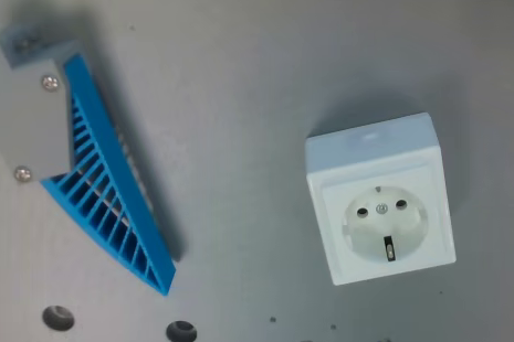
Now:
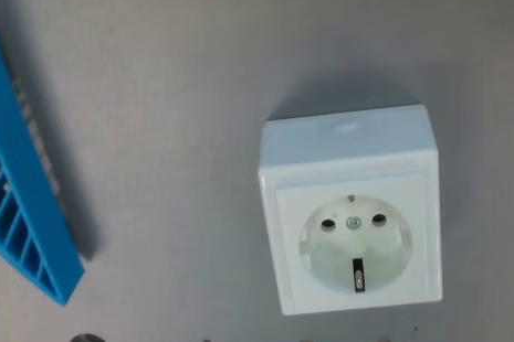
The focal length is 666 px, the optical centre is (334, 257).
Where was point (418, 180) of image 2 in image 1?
[427, 170]
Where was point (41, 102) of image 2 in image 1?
[135, 141]
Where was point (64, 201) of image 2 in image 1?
[156, 216]
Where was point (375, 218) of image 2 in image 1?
[398, 204]
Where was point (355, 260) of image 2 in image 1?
[386, 238]
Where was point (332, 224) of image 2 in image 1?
[365, 211]
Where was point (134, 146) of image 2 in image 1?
[207, 167]
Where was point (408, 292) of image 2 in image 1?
[429, 258]
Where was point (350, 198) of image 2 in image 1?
[377, 189]
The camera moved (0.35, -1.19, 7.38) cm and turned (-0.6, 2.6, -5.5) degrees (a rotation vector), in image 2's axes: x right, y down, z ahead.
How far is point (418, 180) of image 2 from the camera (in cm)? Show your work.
Match in image 1: (427, 170)
Lens distortion: small
Without the rotation = (427, 170) rotated by (0.6, -2.6, 5.5) degrees = (405, 171)
Disparity in x = 405 - 418 = -13 px
Pixels from centre = 405 - 334 = 71 px
Depth = (focal length * move right - pixels from centre * move ahead) / disparity = (666 * 0.35 - 71 * 7.38) / (-13) = (233.1 - 523.98) / (-13) = -290.88 / (-13) = 22.4 cm
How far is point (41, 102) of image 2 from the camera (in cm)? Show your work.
Match in image 1: (135, 141)
Lens distortion: small
Without the rotation = (135, 141) rotated by (0.6, -2.6, 5.5) degrees = (114, 112)
Disparity in x = 114 - 41 = 73 px
Pixels from centre = 114 - 334 = -220 px
Depth = (focal length * move right - pixels from centre * move ahead) / disparity = (666 * 0.35 - (-220) * 7.38) / 73 = (233.1 - (-1623.6)) / 73 = 1856.7 / 73 = 25.4 cm
